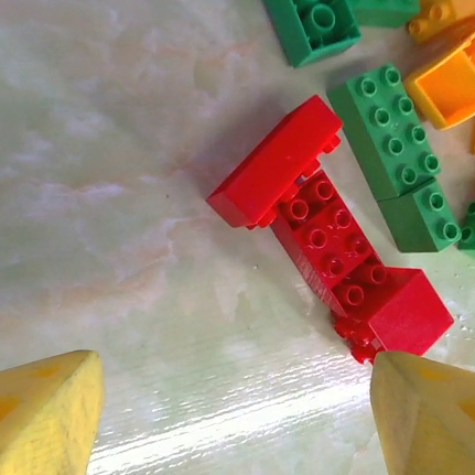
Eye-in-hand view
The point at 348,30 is 0.020 m above the table.
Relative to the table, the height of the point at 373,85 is 0.023 m.
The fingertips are 0.105 m off the table.
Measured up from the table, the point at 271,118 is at 0.000 m.
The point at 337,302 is 0.017 m above the table.
